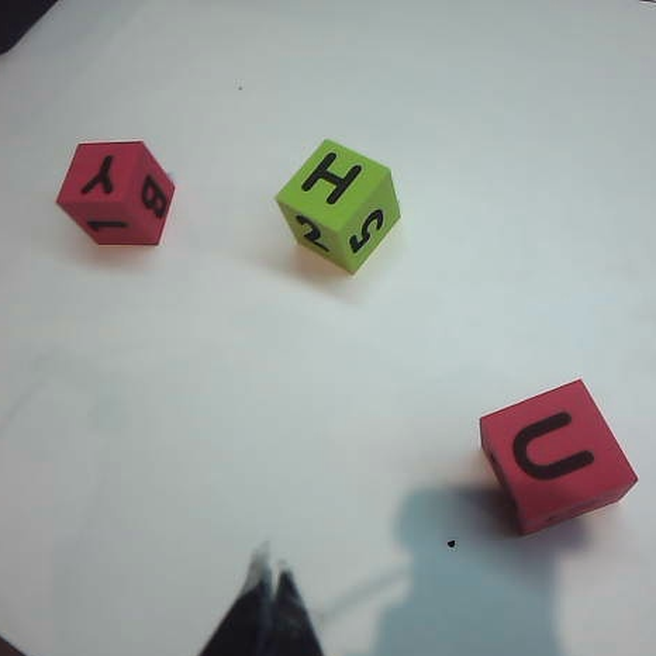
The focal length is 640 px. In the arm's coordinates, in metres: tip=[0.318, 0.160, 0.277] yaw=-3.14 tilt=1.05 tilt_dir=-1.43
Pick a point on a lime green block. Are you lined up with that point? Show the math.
Lime green block: at (338, 203)
Going straight down, the gripper lands at: (431, 648)
Offset right in the picture ≈ -0.037 m
Offset up in the picture ≈ 0.228 m
Picture right, in the arm's axes = (cos(yaw), sin(yaw)) = (cos(-3.14), sin(-3.14)) = (-1.000, -0.002)
Picture up, in the arm's axes = (-sin(yaw), cos(yaw)) = (0.002, -1.000)
Move = offset right · picture right + offset up · picture up = -0.037 · (-1.000, -0.002) + 0.228 · (0.002, -1.000) = (0.037, -0.228) m
Target = tip + move = (0.318, 0.160) + (0.037, -0.228) = (0.355, -0.068) m
Distance to move = √(0.037² + (-0.228)²) = 0.231 m
Lined up (within 0.02 m)? 0.231 ≥ 0.02, so no
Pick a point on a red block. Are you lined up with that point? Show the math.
Red block: at (556, 458)
Going straight down, the gripper lands at: (431, 648)
Offset right in the picture ≈ 0.063 m
Offset up in the picture ≈ 0.074 m
Picture right, in the arm's axes = (cos(yaw), sin(yaw)) = (cos(-3.14), sin(-3.14)) = (-1.000, -0.002)
Picture up, in the arm's axes = (-sin(yaw), cos(yaw)) = (0.002, -1.000)
Move = offset right · picture right + offset up · picture up = 0.063 · (-1.000, -0.002) + 0.074 · (0.002, -1.000) = (-0.063, -0.074) m
Target = tip + move = (0.318, 0.160) + (-0.063, -0.074) = (0.255, 0.086) m
Distance to move = √((-0.063)² + (-0.074)²) = 0.097 m
Lined up (within 0.02 m)? 0.097 ≥ 0.02, so no
